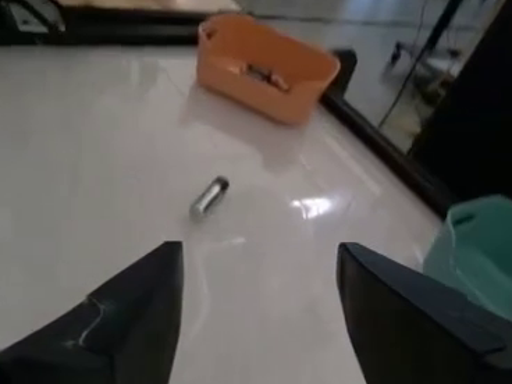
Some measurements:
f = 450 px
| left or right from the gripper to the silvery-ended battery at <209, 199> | left |
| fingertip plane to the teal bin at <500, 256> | 0.248 m |
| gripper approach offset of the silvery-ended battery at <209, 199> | 0.243 m |
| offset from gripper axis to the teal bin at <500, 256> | right: 0.237 m, down: 0.141 m |
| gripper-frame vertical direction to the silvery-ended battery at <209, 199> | down |
